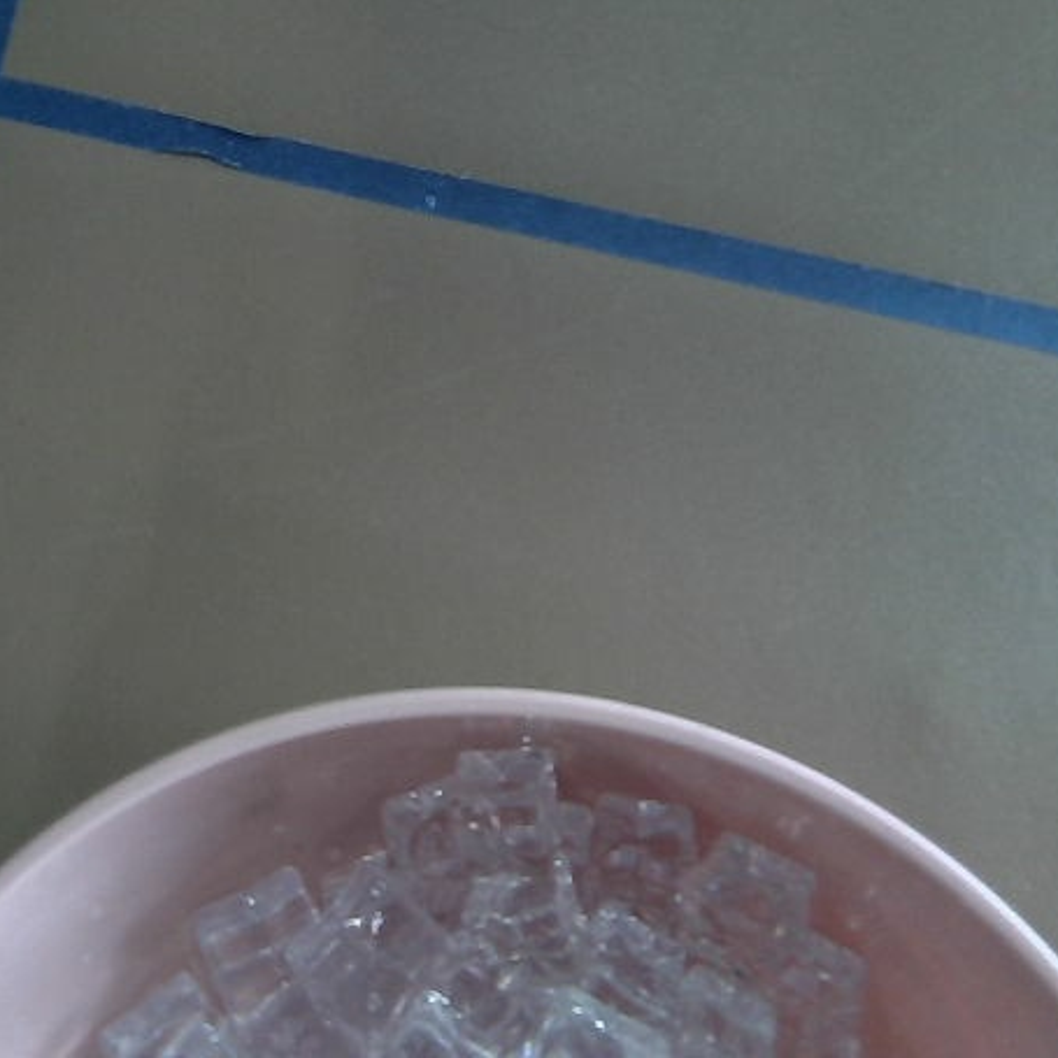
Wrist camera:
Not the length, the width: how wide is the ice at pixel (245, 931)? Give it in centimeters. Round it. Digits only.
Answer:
2
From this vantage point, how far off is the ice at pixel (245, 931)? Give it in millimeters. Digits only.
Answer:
211
